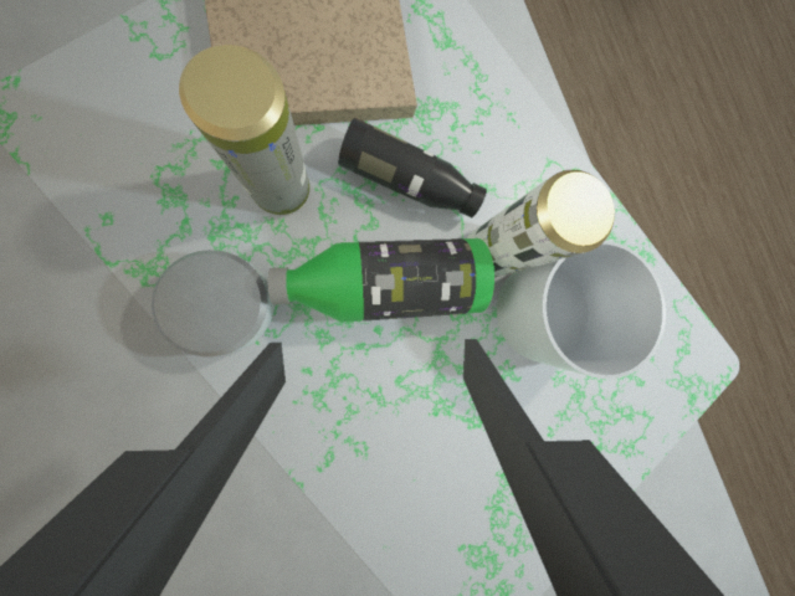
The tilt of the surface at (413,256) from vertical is 63°.
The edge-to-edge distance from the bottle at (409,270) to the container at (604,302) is 3 centimetres.
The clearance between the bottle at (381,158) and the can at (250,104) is 3 centimetres.
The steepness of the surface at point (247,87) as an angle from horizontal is 0°.
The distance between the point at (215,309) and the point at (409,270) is 15 centimetres.
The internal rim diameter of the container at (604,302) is 10 centimetres.
